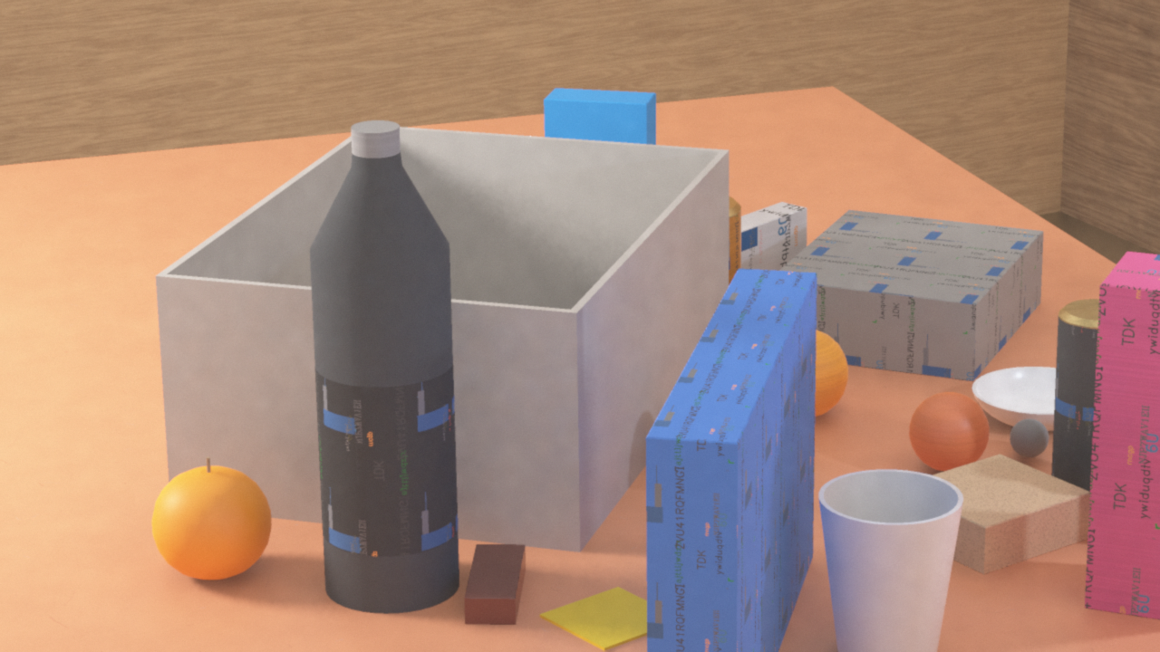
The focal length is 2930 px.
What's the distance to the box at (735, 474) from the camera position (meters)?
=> Depth: 1.61 metres.
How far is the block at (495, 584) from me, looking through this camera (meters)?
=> I'd estimate 1.87 metres.
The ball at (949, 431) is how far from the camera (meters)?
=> 2.06 metres from the camera.
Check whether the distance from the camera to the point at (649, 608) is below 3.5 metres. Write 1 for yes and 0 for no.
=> 1
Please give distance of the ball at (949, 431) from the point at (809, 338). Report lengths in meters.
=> About 0.23 metres apart.
